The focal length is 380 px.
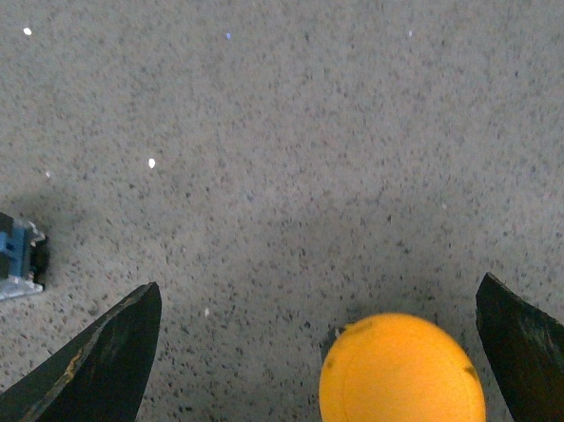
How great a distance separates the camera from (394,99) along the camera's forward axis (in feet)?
0.700

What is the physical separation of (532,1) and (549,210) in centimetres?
15.1

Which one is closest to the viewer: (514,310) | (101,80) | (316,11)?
(514,310)

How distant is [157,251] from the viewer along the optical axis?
0.178 m

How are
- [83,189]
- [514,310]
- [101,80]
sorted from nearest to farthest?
[514,310] → [83,189] → [101,80]

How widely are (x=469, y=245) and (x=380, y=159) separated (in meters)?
0.060

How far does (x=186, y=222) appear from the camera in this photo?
0.604 ft

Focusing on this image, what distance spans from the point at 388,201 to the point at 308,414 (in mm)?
102

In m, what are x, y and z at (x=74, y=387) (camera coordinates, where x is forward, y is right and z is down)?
(0.064, -0.036, 0.030)

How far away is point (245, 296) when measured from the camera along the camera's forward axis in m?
0.169

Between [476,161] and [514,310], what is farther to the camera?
[476,161]

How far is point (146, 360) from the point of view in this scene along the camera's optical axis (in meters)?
0.091

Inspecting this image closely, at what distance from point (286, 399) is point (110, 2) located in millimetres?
270

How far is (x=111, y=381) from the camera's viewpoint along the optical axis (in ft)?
0.247

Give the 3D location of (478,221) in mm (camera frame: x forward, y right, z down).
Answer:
(180, 93, 5)

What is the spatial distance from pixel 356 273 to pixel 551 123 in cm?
13.7

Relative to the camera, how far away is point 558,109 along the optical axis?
20.6 cm

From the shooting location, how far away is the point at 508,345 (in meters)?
0.085

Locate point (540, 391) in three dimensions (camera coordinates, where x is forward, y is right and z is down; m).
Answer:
(0.077, 0.053, 0.037)

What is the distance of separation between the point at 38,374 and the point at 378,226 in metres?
0.147

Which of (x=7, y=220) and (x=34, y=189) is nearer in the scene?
(x=7, y=220)

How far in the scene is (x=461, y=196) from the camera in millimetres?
186
